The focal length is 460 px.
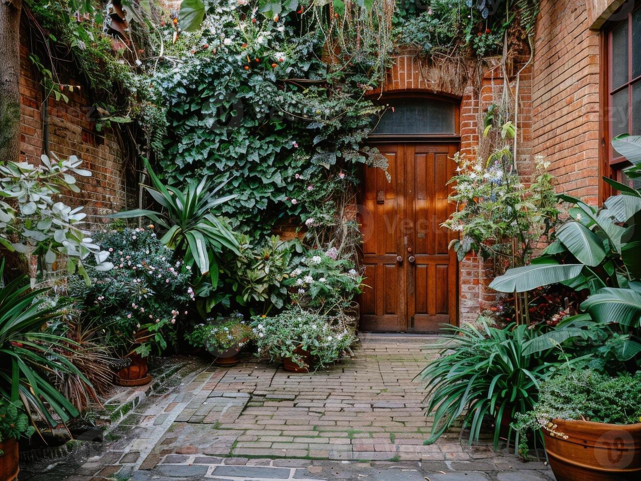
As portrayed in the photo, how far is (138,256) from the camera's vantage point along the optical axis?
4151 mm

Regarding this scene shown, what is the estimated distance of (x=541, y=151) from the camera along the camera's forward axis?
5197 mm

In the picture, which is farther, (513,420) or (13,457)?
(513,420)

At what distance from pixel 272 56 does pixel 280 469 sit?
4499 millimetres

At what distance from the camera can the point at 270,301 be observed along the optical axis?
5.09 metres

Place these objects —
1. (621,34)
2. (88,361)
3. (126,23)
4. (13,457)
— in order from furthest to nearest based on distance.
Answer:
(126,23) → (621,34) → (88,361) → (13,457)

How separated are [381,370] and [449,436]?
149 cm

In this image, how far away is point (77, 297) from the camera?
3.65 m

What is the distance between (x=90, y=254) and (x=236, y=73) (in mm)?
2809

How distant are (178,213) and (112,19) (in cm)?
218

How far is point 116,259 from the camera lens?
411 centimetres

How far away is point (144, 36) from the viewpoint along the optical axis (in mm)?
5580

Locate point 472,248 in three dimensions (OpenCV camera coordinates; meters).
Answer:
(1.47, 0.07, 4.56)

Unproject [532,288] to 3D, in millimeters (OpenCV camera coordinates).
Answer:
(1438, 325, 3199)

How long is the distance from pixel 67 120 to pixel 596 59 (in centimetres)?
481

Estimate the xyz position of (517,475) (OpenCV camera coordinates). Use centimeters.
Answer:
(109, 131, 261)

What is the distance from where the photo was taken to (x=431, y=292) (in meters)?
5.78

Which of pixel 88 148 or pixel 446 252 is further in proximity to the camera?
pixel 446 252

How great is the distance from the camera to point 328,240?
5.61m

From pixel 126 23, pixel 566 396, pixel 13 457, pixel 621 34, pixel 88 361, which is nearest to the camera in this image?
pixel 13 457

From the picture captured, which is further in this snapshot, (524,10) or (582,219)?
(524,10)

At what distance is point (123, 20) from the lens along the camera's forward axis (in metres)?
4.96

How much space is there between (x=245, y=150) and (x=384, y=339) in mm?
2826
